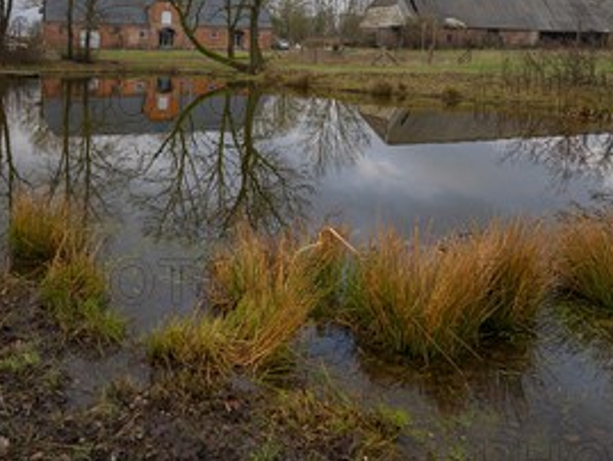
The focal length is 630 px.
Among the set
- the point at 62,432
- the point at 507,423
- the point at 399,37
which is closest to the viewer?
the point at 62,432

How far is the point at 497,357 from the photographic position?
17.1 ft

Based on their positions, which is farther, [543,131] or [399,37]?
[399,37]

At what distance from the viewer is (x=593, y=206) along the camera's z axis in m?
10.2

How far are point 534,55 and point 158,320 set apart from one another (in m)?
26.8

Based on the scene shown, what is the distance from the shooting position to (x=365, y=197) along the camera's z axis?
10.3m

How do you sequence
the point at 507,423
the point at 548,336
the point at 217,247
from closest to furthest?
the point at 507,423, the point at 548,336, the point at 217,247

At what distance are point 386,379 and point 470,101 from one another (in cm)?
2144

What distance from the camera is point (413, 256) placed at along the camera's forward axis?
531 centimetres

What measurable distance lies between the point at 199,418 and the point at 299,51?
3981 centimetres

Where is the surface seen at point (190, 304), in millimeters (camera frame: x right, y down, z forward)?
(-1062, 641, 5634)

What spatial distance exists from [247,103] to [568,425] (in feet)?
67.6

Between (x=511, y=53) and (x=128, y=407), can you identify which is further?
(x=511, y=53)

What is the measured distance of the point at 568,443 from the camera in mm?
4136

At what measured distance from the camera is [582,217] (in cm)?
694

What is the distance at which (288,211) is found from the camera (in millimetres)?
9232

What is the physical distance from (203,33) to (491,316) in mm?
61263

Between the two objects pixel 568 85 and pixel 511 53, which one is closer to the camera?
pixel 568 85

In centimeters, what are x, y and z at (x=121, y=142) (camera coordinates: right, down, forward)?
(-450, -215, 1465)

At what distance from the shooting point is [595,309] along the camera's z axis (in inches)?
239

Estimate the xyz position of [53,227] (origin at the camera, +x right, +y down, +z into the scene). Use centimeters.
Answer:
(-263, -5, 627)

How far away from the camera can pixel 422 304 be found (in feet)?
16.5

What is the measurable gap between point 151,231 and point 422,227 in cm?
364
